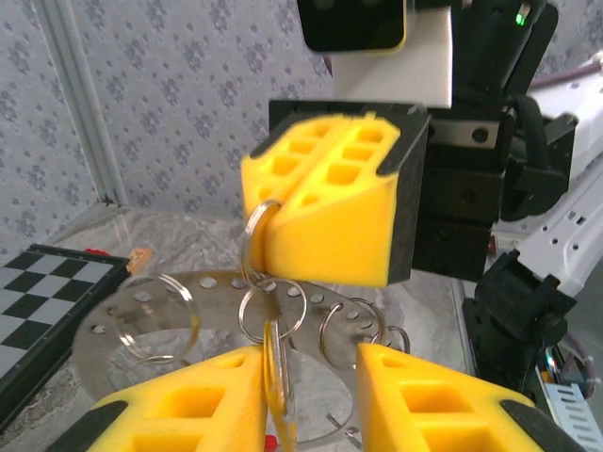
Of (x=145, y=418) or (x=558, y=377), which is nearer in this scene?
(x=145, y=418)

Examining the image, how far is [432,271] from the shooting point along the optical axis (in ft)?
0.51

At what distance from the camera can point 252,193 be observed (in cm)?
10.3

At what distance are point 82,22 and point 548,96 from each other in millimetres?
759

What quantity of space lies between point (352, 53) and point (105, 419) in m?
0.14

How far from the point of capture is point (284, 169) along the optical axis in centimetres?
11.6

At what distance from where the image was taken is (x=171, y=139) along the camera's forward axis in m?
0.76

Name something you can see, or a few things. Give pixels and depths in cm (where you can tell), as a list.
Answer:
- flat brass key (279,386): 8.7 cm
- thin grey metal keyring (254,235)

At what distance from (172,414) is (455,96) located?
0.19 meters

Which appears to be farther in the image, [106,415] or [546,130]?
[546,130]

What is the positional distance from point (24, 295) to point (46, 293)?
0.03 m

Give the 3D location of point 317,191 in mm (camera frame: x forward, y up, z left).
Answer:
(99, 9, -3)

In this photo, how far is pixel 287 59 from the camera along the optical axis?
635mm

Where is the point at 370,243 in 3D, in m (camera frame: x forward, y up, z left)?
(0.101, -0.005, -0.018)

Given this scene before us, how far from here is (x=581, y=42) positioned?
0.54 metres

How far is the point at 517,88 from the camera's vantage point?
0.21m

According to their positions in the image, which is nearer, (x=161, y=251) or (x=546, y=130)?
(x=546, y=130)

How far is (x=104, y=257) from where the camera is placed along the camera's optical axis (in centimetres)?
57.1
